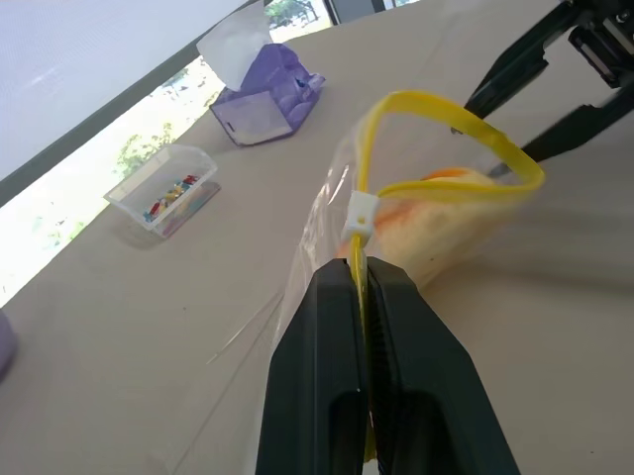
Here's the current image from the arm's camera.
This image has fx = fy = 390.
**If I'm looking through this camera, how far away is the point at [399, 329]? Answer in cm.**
That's 6.7 centimeters.

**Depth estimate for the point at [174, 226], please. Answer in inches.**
The point at [174, 226] sits about 15.3 inches away.

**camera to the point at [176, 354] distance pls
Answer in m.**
I'd say 0.265 meters.

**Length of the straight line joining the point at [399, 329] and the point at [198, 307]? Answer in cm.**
Close to 24.7 centimeters.

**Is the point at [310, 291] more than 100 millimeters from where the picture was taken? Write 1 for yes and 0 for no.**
0

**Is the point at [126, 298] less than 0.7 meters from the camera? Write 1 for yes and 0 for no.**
1

